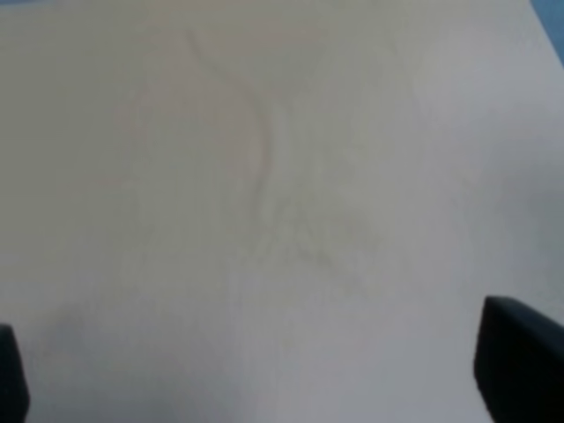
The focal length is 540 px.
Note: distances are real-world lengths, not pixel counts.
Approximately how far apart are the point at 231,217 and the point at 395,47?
0.780 feet

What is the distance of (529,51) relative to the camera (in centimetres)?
51.2

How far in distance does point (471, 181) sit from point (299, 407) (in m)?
0.227

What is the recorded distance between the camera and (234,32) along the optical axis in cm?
54.3

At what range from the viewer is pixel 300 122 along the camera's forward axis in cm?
48.3

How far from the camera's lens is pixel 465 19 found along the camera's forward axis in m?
0.537

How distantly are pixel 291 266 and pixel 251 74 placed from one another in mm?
204

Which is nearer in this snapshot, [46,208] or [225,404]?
[225,404]

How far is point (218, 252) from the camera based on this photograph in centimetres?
42.3

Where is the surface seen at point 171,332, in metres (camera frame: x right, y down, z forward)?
(-0.084, 0.079, 0.393)

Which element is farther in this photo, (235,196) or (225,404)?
(235,196)

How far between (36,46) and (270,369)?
40.3cm

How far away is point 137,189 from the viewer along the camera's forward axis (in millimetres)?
456

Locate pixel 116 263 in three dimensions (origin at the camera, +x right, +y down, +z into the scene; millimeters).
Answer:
(-132, 31, 422)

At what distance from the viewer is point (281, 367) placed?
1.236 ft

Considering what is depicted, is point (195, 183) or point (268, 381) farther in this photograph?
point (195, 183)

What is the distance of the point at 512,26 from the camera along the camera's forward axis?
0.529 m

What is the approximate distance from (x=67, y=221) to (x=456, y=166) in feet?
1.058

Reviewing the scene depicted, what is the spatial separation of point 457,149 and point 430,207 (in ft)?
0.210

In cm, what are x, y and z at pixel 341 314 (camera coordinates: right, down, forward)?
(4.0, 6.6, 39.4)

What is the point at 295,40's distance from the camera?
1.750ft
